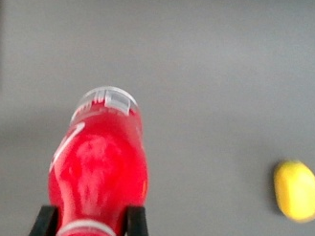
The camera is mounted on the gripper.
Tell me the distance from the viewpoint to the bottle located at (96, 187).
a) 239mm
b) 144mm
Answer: b) 144mm
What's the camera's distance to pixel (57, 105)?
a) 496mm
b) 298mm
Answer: a) 496mm
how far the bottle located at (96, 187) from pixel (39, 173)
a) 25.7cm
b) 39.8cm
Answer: b) 39.8cm
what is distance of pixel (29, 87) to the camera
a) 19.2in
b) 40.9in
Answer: a) 19.2in
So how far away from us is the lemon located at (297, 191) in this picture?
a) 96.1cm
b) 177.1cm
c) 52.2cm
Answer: c) 52.2cm
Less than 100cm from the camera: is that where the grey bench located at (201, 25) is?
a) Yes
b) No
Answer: a) Yes
